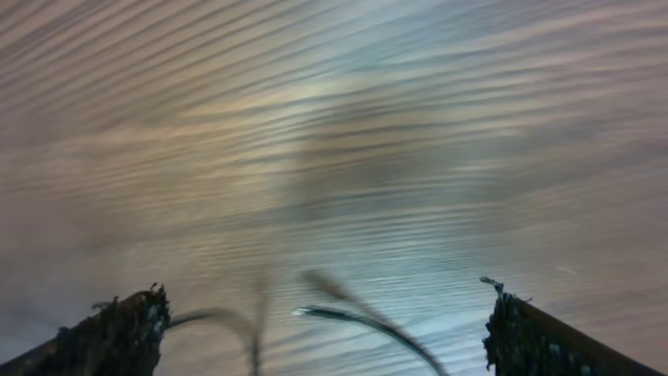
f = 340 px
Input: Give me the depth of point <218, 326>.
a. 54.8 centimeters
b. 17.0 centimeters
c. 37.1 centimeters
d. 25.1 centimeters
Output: d. 25.1 centimeters
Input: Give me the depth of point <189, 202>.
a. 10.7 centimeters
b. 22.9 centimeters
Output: b. 22.9 centimeters
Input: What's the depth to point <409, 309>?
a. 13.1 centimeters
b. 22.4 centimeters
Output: b. 22.4 centimeters
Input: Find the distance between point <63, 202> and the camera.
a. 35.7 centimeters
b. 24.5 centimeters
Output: b. 24.5 centimeters
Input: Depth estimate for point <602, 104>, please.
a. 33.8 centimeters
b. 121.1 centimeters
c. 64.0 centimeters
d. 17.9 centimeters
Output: d. 17.9 centimeters
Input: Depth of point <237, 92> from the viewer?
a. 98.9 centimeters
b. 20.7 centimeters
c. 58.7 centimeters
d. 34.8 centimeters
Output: b. 20.7 centimeters
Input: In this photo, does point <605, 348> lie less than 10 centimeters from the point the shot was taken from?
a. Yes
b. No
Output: a. Yes
